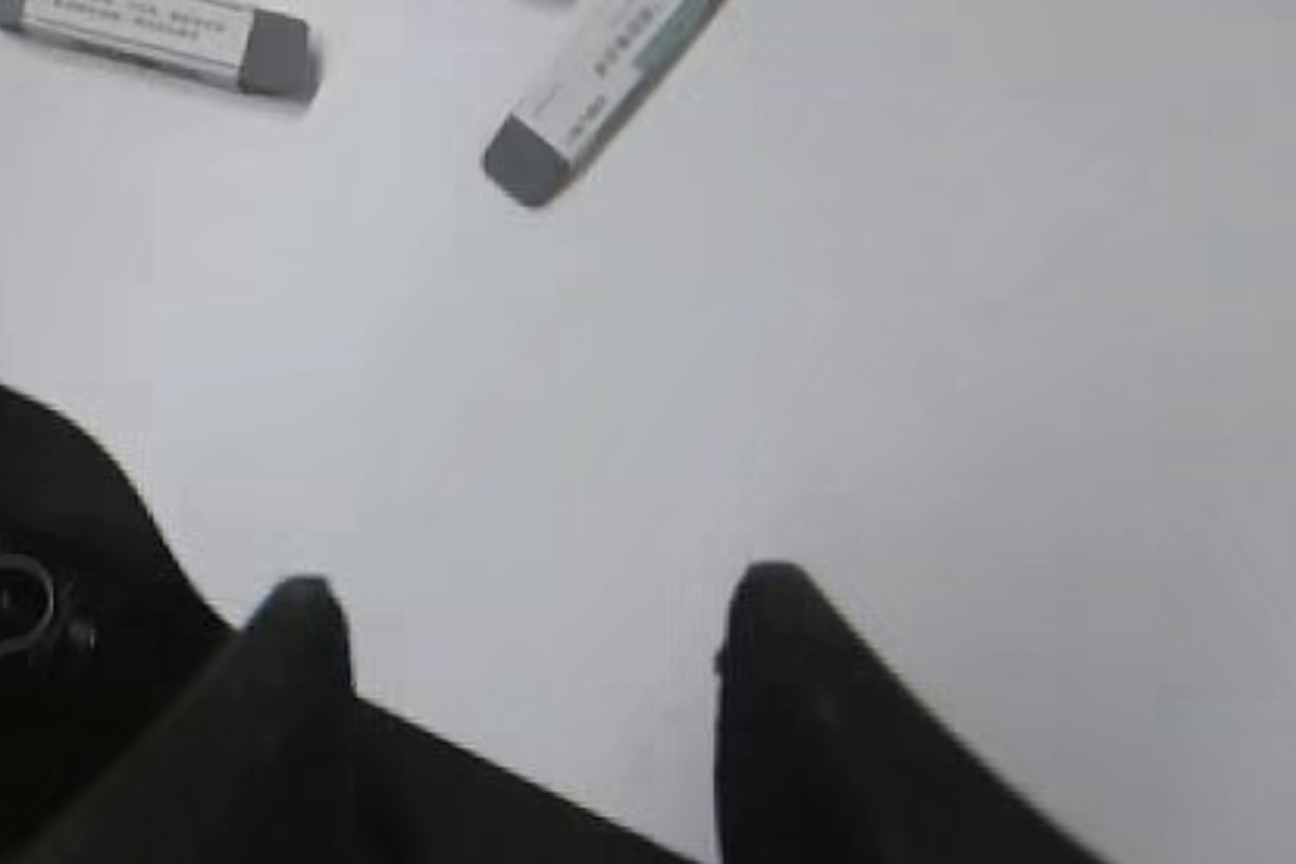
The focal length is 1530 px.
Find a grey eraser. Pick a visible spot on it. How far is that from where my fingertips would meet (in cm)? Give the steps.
Where the fingertips would meet: at (545, 696), depth ≈ 12.1 cm
Grey eraser: at (524, 164), depth ≈ 29.6 cm
Ahead = object depth − fingertip depth = 29.6 − 12.1 = 17.5 cm
Right of the fingertips ≈ -0.6 cm
Down from the fingertips ≈ -6.6 cm
Distance = √(ahead² + right² + down²) = √(17.5² + (-0.6)² + (-6.6)²) = 18.7 cm
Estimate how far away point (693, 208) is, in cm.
30.2
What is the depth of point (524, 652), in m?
0.29
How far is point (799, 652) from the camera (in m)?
0.10
